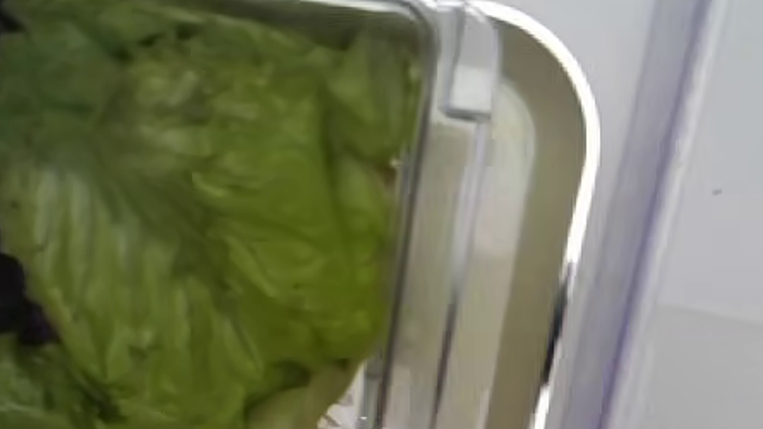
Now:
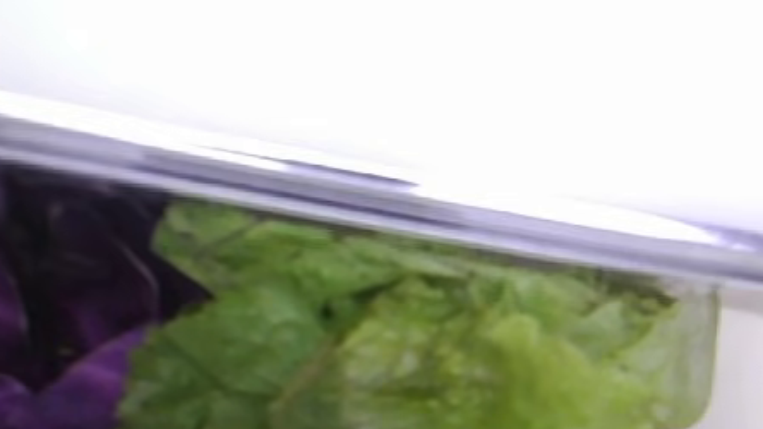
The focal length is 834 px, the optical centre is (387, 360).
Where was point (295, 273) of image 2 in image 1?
[98, 25]
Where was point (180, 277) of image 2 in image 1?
[17, 23]
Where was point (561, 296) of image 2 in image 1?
[284, 41]
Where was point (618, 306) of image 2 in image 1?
[323, 48]
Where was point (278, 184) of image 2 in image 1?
out of view
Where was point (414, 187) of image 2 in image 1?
out of view
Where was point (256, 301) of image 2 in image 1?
[61, 36]
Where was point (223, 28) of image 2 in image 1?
out of view
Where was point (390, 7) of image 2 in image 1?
out of view
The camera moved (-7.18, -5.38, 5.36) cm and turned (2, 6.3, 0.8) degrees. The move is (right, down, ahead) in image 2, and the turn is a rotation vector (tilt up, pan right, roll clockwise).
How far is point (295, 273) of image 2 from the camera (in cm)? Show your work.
Match in image 1: (98, 25)
Lens distortion: small
With the camera's turn undone = (98, 25) rotated by (-2, -6.3, -0.8) degrees = (-9, 49)
Disparity in x = -9 - 295 = -304 px
Pixels from centre = -9 - 387 = -396 px
Depth = (focal length * move right - pixels from centre * move ahead) / disparity = (834 * (-7.18) - (-396) * 5.36) / (-304) = (-5988.12 - (-2122.56)) / (-304) = -3865.56 / (-304) = 12.7 cm
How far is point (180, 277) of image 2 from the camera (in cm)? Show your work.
Match in image 1: (17, 23)
Lens distortion: small
With the camera's turn undone = (17, 23) rotated by (-2, -6.3, -0.8) degrees = (-98, 44)
Disparity in x = -98 - 180 = -278 px
Pixels from centre = -98 - 387 = -485 px
Depth = (focal length * move right - pixels from centre * move ahead) / disparity = (834 * (-7.18) - (-485) * 5.36) / (-278) = (-5988.12 - (-2599.6)) / (-278) = -3388.52 / (-278) = 12.2 cm
